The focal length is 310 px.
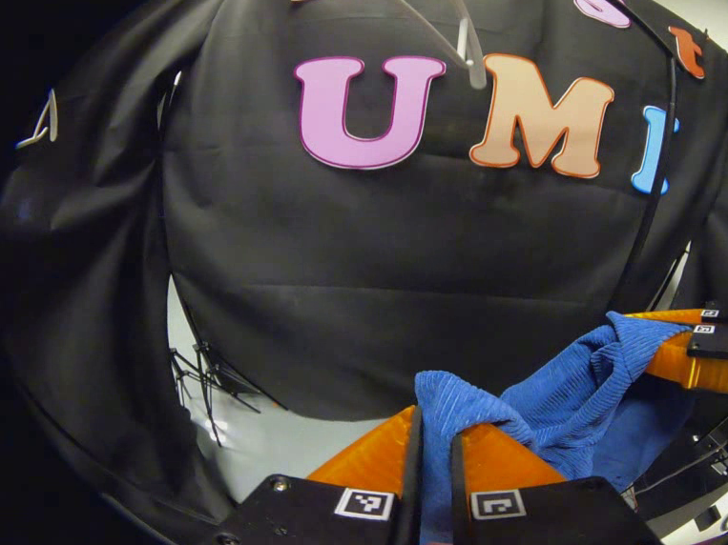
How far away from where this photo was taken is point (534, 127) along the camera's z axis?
1.370 ft

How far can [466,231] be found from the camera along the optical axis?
1.690 ft

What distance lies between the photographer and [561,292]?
58.8 cm

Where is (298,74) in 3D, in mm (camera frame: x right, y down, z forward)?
(-156, -421, 463)

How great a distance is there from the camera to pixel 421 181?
485 mm

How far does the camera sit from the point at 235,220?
1.837 feet

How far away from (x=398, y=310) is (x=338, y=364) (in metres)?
0.23

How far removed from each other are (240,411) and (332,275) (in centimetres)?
76.8

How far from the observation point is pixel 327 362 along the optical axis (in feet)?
2.26

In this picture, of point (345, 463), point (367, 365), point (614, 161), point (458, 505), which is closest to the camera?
point (458, 505)

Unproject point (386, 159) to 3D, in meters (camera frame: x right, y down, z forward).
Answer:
(0.030, -0.213, 0.477)

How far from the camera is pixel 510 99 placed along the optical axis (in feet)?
1.32

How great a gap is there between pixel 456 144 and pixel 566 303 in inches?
19.59

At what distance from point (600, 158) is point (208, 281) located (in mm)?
855

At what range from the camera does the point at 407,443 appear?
0.339ft

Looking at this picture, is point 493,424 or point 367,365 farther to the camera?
point 367,365

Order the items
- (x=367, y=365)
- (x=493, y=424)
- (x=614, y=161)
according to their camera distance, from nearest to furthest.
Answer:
(x=493, y=424) → (x=614, y=161) → (x=367, y=365)

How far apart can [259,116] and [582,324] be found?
3.133 feet

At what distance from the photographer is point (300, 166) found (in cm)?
50.7

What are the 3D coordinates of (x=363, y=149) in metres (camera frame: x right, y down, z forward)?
(-0.011, -0.235, 0.479)

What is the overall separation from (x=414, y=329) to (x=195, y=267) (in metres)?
0.50

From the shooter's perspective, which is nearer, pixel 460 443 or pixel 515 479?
pixel 515 479

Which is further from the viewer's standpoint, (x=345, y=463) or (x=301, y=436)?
(x=301, y=436)
